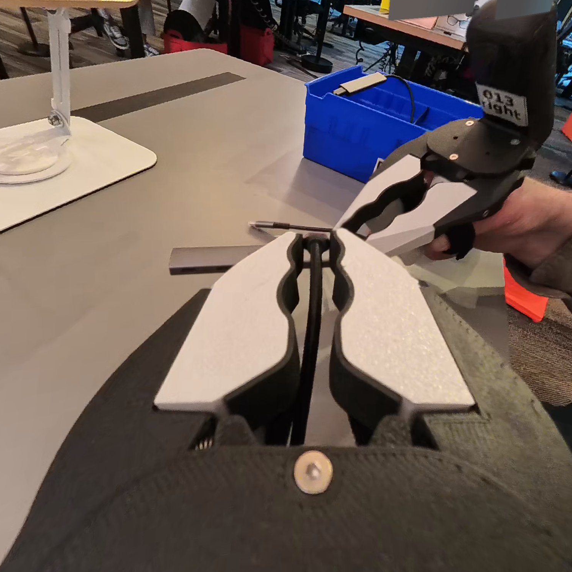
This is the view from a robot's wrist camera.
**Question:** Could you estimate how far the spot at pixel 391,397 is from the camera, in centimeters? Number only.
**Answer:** 6.4

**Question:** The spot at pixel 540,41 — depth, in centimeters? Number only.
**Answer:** 14.0

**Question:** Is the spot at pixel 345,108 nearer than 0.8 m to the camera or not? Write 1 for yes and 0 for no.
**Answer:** 1

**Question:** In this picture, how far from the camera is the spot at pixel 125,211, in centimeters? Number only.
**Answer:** 32.7

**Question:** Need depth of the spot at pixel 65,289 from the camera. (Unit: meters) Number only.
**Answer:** 0.261

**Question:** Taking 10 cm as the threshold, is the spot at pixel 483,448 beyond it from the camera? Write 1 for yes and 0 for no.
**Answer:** 0

